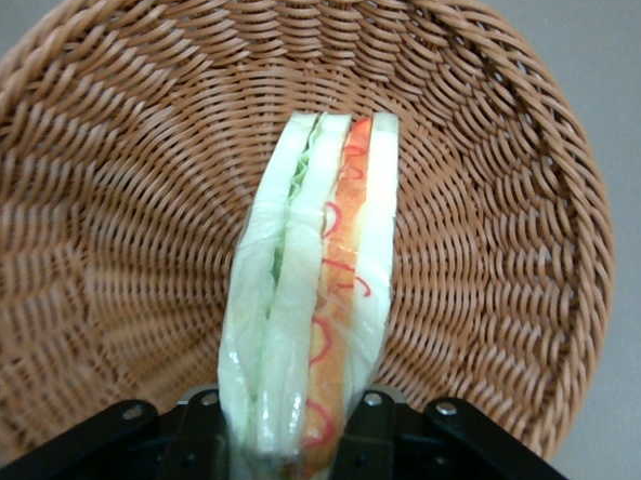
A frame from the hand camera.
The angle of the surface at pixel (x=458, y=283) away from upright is 82°.
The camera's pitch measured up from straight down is 7°.
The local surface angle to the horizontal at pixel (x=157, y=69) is 57°.
